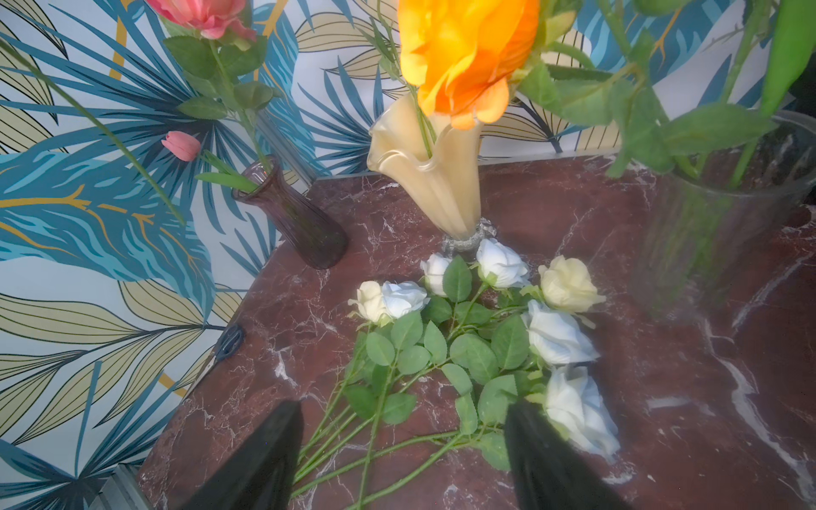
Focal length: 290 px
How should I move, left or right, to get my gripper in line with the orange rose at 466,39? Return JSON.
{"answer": "right"}
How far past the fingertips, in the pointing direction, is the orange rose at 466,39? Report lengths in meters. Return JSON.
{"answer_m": 0.063}
